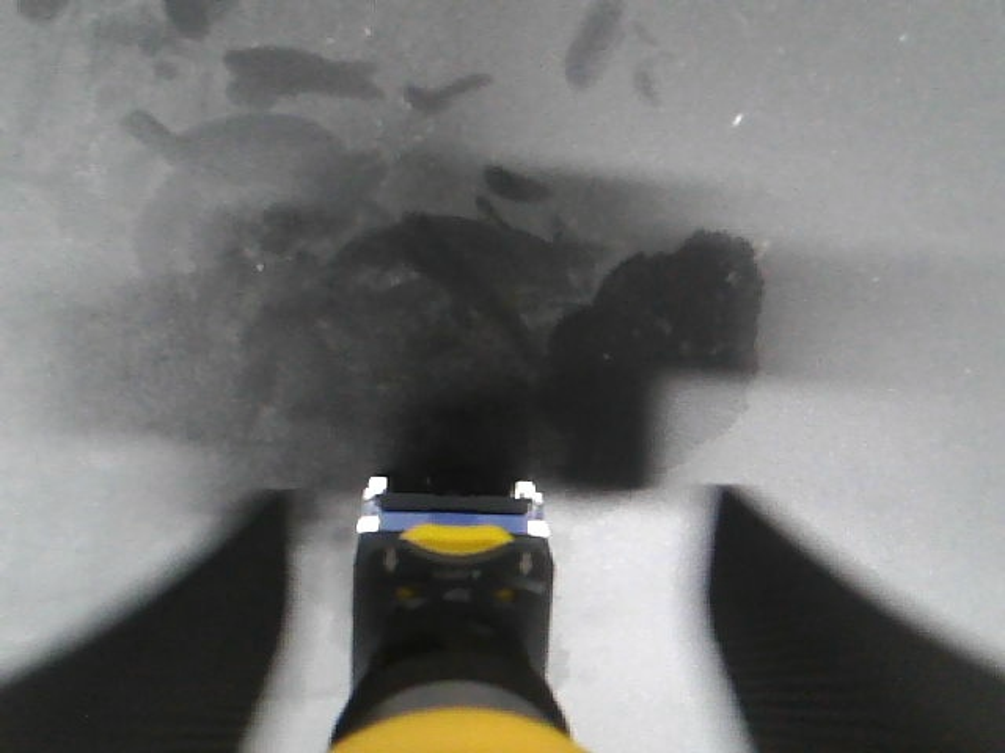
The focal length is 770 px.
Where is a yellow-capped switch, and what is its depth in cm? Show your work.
Position in the image: (442, 540)
Endpoints: (405, 539), (512, 539)
Size in the image = 512 - 405 = 107 px
Real size ~ 1.5 cm
Distance = focal length * real size / size in the image = 770 * 1.5 / 107 = 10.8 cm
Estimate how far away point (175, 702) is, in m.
0.068
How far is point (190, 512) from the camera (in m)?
0.141
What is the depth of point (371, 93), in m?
0.129
